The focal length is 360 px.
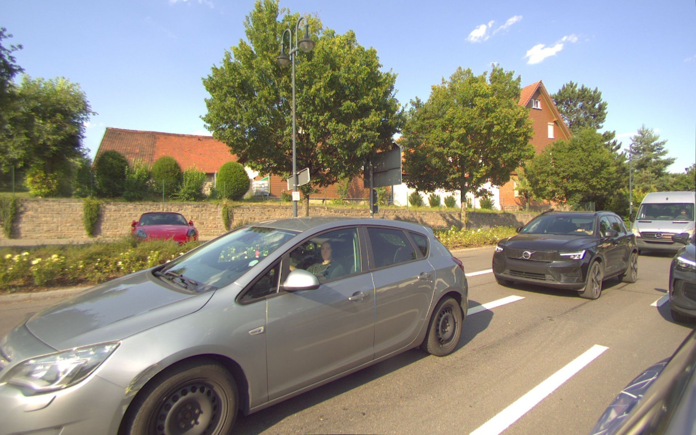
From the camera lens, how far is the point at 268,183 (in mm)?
26124

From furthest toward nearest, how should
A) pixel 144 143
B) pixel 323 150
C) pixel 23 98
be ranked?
1. pixel 144 143
2. pixel 323 150
3. pixel 23 98

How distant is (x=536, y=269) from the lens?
266 inches

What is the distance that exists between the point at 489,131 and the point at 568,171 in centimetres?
878

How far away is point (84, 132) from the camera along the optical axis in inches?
776

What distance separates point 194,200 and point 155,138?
74.7 feet

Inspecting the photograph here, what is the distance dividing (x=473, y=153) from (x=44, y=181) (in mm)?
22640

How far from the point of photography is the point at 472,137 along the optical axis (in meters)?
19.9

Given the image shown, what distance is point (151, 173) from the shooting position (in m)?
21.4

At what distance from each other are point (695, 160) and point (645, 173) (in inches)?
173

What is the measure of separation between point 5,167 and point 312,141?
18.9 meters

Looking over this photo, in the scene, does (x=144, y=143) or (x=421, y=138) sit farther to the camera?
(x=144, y=143)

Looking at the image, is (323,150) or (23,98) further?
(323,150)

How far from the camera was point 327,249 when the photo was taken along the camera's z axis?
3.39 meters

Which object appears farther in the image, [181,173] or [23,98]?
[181,173]

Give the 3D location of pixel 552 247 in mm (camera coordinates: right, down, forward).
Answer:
(3909, 610, 6707)

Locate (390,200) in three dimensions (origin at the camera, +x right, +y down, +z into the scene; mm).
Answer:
(3912, -1053, 29904)

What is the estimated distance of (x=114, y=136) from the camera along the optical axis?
1506 inches

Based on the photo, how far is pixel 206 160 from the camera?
127 ft

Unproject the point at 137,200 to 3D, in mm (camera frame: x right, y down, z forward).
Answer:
(-11760, -725, 20544)

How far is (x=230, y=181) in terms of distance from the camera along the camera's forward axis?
2227 centimetres

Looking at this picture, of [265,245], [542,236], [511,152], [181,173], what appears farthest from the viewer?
[181,173]

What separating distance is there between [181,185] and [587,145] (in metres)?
25.3
